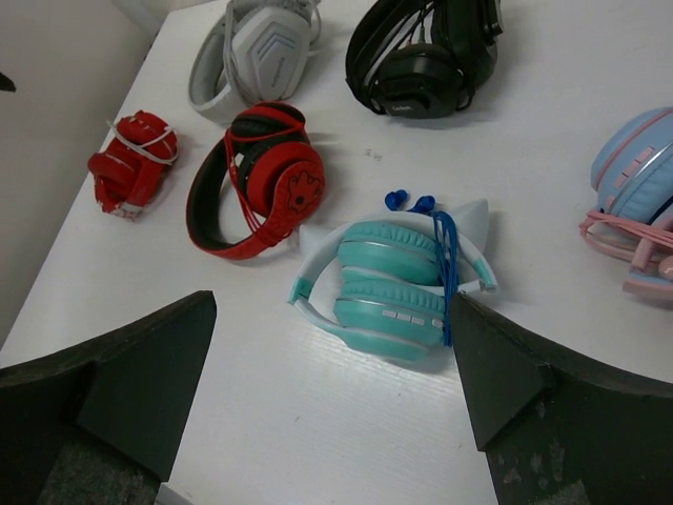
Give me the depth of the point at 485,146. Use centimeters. 38.7
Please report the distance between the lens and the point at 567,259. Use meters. 0.321
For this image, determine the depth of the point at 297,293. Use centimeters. 35.0
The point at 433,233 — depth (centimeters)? 32.4
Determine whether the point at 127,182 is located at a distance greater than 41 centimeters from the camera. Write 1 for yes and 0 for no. 1
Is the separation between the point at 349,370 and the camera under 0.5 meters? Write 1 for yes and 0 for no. 1
